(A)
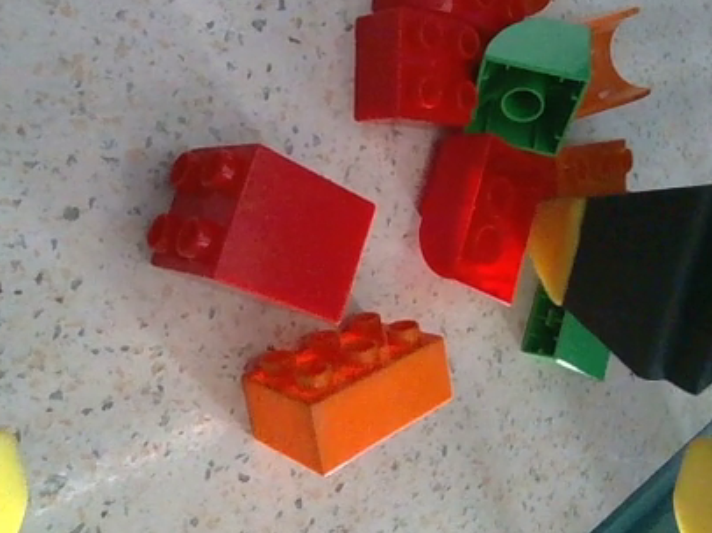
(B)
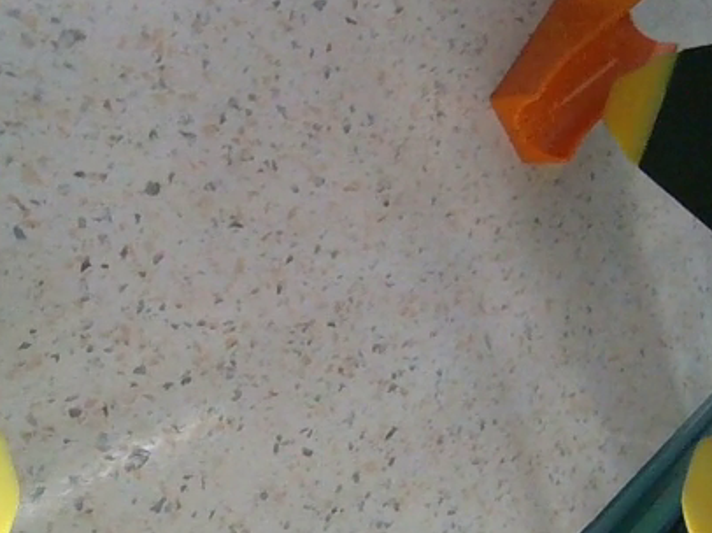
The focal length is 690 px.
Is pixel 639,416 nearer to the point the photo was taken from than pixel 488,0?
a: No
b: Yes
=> a
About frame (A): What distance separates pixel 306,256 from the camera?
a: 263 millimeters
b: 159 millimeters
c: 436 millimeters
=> b
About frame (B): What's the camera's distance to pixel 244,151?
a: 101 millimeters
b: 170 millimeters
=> b
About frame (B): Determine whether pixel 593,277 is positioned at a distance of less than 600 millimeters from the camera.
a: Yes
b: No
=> a
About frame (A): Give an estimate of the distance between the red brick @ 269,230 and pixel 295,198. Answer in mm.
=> 10 millimeters.
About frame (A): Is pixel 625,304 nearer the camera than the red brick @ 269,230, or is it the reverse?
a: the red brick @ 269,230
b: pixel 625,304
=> a
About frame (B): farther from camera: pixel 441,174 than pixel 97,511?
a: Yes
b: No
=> a
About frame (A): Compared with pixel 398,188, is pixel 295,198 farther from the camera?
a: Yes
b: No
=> b
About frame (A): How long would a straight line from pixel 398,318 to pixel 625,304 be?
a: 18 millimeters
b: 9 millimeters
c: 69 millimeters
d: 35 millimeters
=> c
